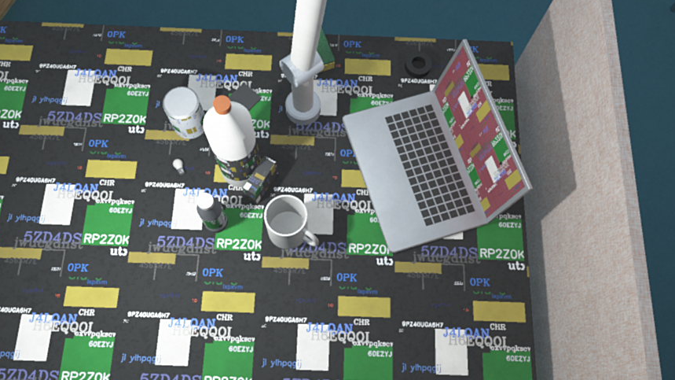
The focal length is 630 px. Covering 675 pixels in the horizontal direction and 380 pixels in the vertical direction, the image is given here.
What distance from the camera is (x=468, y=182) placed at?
1370 millimetres

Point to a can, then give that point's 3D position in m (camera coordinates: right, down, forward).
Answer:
(185, 112), at (-0.312, -0.159, 1.294)

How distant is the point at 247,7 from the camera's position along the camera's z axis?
226.9 cm

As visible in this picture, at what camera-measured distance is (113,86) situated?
143.0cm

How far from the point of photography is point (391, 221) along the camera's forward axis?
4.383 feet

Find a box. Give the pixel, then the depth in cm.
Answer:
(260, 179), 129.9 cm

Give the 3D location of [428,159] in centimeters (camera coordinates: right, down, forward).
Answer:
(19.9, -6.7, 138.3)

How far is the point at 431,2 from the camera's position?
2.301 meters

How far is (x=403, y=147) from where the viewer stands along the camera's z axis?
1.390 meters

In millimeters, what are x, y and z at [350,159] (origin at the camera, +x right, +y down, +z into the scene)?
(28, -67, 1391)

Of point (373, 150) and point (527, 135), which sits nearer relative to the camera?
point (373, 150)

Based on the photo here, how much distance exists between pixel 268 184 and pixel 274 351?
0.345 meters

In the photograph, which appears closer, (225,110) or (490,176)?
(225,110)

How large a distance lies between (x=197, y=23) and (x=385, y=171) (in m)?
1.192

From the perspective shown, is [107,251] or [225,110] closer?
[225,110]

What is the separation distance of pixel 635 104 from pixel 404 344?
142.3 cm

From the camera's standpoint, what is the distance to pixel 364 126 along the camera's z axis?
4.609 ft

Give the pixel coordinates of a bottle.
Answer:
(232, 140)

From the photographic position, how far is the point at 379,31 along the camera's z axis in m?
2.254

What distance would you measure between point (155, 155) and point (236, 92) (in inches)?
9.02
